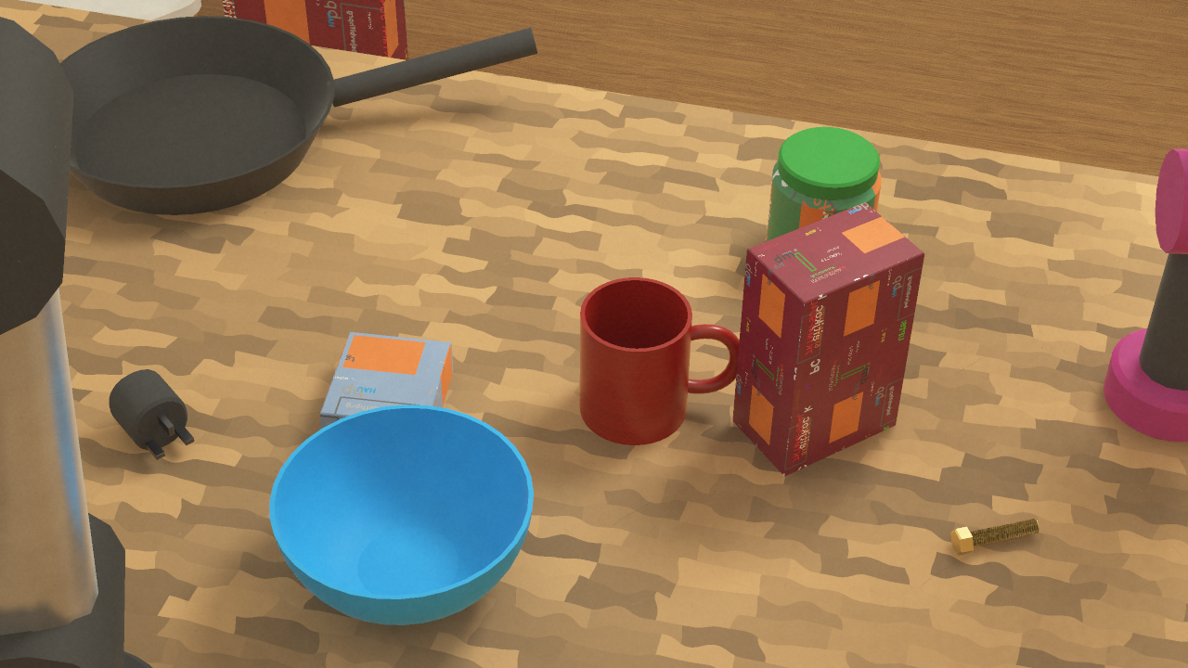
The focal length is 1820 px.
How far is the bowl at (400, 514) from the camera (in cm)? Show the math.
Actual span ≈ 15.9 cm
Endpoints: (270, 514), (531, 514)
Span in the image = 531 - 270 = 261 px
Distance = focal length · actual span / span in the image = 1820 · 15.9 / 261 = 110.9 cm
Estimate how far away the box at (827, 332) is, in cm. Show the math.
Actual span ≈ 17.0 cm
Endpoints: (817, 460), (838, 213)
Span in the image = √((838 - 817)² + (460 - 213)²) = 248 px
Distance = focal length · actual span / span in the image = 1820 · 17.0 / 248 = 124.8 cm
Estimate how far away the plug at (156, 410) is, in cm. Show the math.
Actual span ≈ 4.1 cm
Endpoints: (128, 434), (176, 394)
Span in the image = √((176 - 128)² + (434 - 394)²) = 62 px
Distance = focal length · actual span / span in the image = 1820 · 4.1 / 62 = 120.4 cm
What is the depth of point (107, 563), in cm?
97.0
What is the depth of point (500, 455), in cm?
115.3
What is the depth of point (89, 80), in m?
1.51
